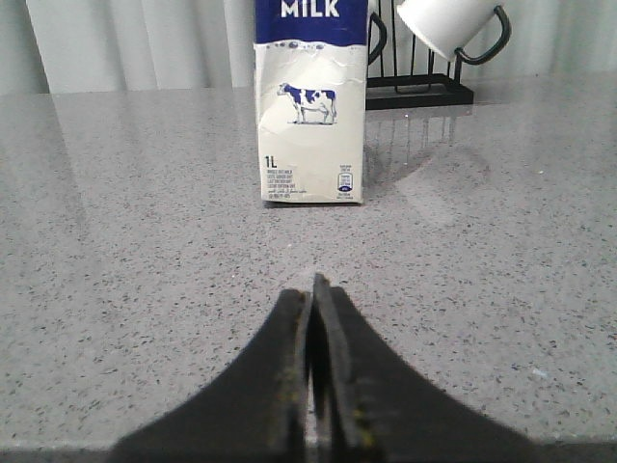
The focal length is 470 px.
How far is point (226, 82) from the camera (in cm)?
75.1
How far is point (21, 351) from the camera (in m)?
0.221
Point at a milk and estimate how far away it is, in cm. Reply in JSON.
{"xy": [309, 40], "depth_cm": 29.6}
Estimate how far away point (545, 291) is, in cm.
24.4
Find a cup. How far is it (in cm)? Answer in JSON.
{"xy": [444, 24], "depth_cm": 52.0}
